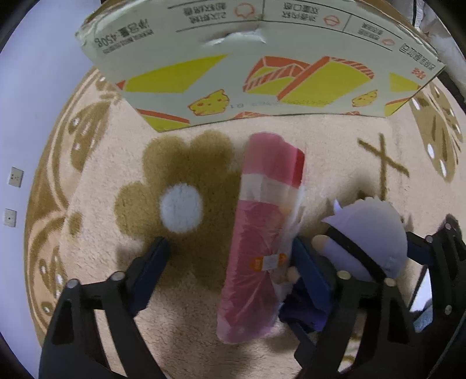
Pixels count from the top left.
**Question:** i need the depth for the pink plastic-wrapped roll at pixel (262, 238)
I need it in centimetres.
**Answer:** ~9.4 cm

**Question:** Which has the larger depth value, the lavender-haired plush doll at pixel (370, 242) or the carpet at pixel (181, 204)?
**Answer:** The carpet

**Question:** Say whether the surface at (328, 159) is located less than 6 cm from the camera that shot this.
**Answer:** No

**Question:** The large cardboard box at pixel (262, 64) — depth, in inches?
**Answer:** ~3.0 in

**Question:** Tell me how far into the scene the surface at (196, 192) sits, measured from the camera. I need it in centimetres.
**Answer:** ~12.6 cm

